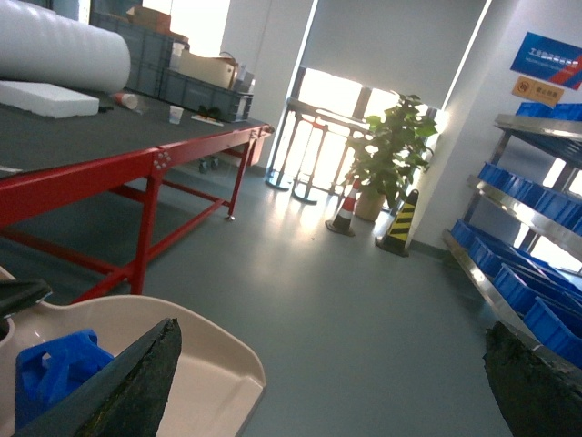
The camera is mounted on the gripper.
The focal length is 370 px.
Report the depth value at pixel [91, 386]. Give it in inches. It's about 2.8 in away.
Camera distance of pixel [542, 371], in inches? The camera is 3.0 in from pixel [542, 371].
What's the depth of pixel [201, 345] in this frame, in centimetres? Roughly 33.2 cm from the viewpoint.
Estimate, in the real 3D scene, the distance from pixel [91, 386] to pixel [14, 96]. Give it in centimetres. The distance is about 160.1 cm.
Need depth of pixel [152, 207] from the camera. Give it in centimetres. Roughly 151.3 cm from the viewpoint.
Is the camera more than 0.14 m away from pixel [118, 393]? Nope.
